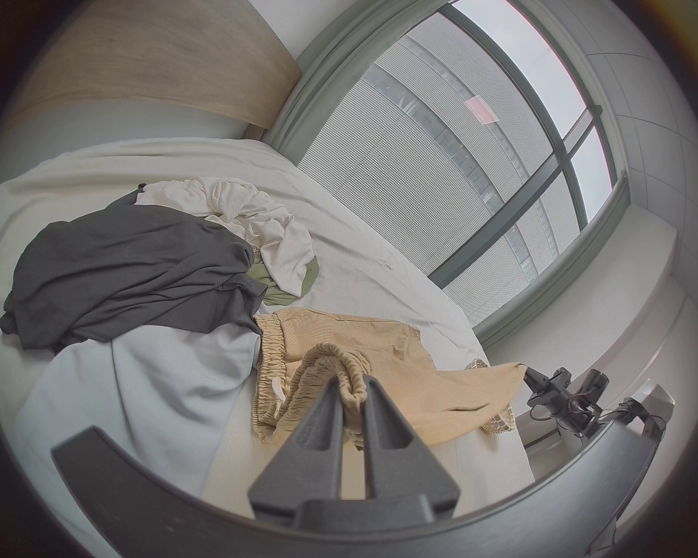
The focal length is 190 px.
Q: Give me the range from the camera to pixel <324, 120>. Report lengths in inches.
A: 33.1
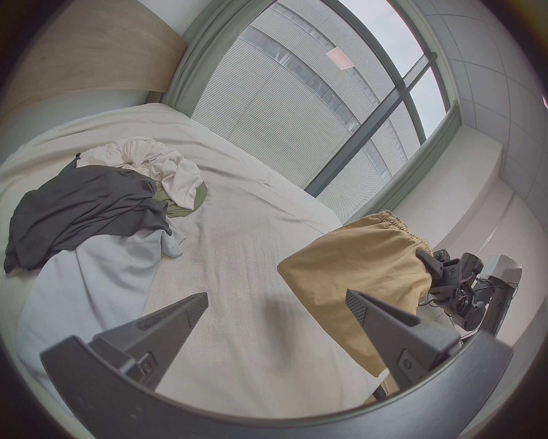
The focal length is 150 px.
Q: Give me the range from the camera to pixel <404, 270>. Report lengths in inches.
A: 6.3
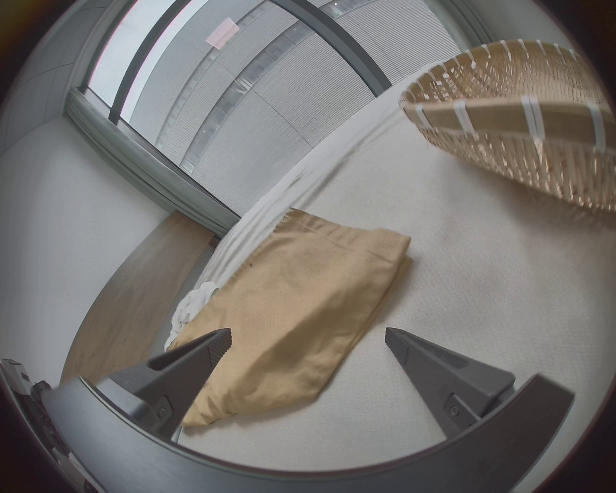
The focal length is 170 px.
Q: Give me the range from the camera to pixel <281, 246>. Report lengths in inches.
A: 9.9
